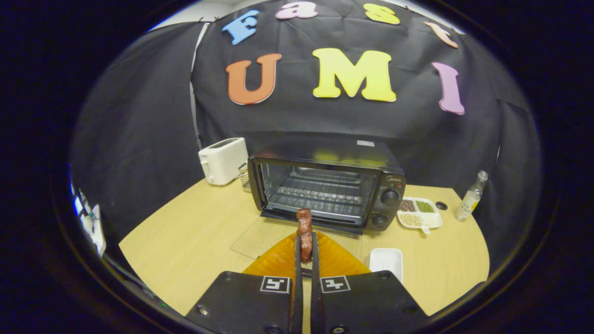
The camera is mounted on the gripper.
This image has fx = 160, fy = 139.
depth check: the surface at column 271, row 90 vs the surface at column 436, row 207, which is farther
the surface at column 271, row 90

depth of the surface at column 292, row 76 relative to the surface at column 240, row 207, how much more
about 5.2 inches

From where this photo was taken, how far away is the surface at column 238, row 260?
about 10.9 inches

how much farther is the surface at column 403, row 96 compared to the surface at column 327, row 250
about 15.1 inches

